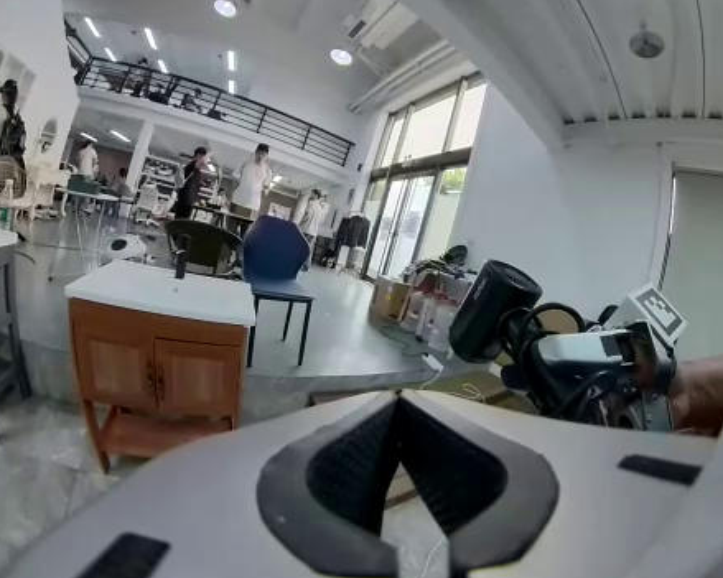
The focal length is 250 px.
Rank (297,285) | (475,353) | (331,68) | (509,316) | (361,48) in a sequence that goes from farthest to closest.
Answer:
(331,68) > (361,48) > (297,285) > (475,353) > (509,316)

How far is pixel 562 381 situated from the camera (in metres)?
0.157

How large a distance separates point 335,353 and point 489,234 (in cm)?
213.9

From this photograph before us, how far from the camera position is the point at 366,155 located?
5711mm

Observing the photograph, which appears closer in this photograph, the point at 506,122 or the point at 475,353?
the point at 475,353

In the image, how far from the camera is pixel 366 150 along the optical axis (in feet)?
18.856

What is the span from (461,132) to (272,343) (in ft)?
13.824

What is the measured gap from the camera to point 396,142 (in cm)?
522.2

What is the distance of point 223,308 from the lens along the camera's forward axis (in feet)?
2.570

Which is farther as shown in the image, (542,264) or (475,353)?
(542,264)

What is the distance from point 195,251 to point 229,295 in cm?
70.7

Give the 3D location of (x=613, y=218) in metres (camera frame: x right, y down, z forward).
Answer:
(2.135, -0.557, 1.438)

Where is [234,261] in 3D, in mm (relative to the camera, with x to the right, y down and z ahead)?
(-920, -188, 1718)

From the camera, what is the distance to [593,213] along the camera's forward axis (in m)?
1.590

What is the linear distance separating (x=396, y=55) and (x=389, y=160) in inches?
102.40

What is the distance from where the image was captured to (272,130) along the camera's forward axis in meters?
5.545

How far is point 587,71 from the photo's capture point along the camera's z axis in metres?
1.001

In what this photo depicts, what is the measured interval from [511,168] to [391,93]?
14.363 ft

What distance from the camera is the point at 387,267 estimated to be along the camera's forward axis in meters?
4.881

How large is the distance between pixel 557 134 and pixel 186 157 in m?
8.267

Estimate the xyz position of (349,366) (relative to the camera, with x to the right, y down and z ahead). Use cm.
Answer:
(-8.0, 50.8, 161.8)

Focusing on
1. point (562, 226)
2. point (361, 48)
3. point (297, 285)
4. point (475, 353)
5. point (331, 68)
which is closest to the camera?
point (475, 353)
